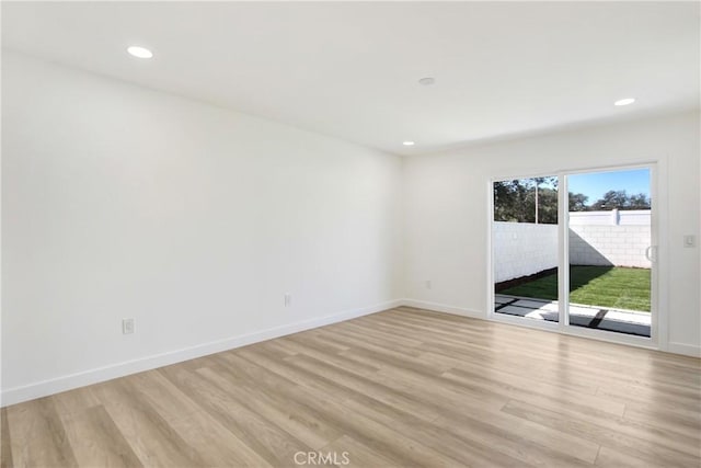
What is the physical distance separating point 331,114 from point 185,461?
322 centimetres

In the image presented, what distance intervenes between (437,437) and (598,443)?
3.02 feet

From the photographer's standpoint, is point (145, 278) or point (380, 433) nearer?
point (380, 433)

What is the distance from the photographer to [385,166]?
5.50 metres

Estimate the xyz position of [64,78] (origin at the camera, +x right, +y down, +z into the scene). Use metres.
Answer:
(-2.22, -1.20, 2.63)

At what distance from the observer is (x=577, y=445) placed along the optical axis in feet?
6.40

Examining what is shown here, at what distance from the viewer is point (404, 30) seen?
215 centimetres

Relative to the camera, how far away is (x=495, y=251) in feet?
16.2

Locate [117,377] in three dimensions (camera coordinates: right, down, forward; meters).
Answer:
(-1.94, 1.20, 2.83)

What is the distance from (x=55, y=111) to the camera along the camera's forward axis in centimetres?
259

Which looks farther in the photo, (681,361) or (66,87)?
(681,361)

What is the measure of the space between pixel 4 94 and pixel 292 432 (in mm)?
3044

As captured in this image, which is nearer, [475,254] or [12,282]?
[12,282]

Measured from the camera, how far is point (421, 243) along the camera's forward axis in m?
5.58

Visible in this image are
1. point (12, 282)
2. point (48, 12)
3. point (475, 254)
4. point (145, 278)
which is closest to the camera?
point (48, 12)

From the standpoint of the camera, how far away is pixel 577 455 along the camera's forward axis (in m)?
1.87

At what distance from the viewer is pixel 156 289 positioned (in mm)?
3086

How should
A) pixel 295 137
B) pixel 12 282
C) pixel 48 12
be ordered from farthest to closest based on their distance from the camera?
pixel 295 137
pixel 12 282
pixel 48 12

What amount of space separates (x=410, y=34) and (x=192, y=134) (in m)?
2.25

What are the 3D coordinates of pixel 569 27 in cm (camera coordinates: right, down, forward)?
(135, -127, 210)

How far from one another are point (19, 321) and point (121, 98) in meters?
1.88

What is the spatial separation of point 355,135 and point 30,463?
413cm

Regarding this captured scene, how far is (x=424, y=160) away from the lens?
5574mm
